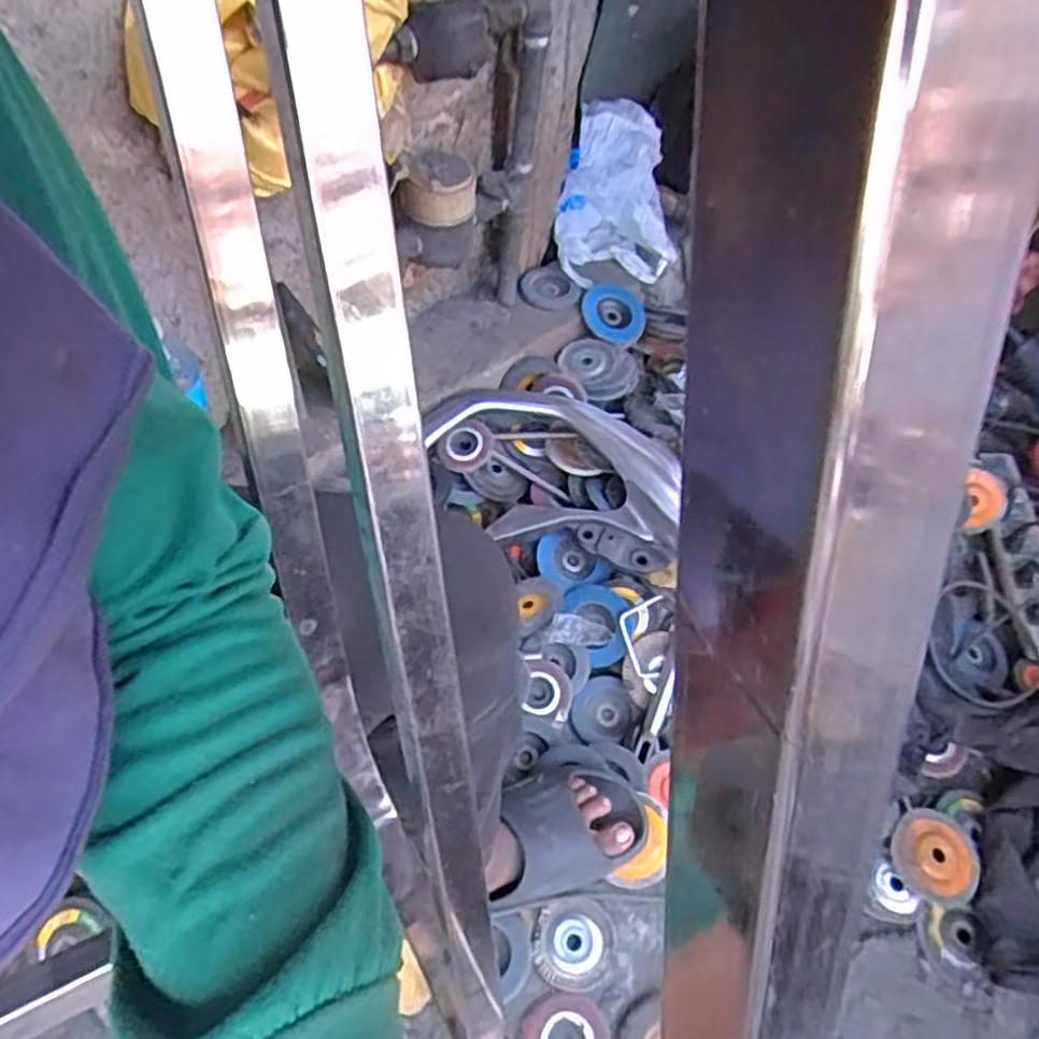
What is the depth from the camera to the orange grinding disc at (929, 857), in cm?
86.1
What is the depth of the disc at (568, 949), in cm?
79.8
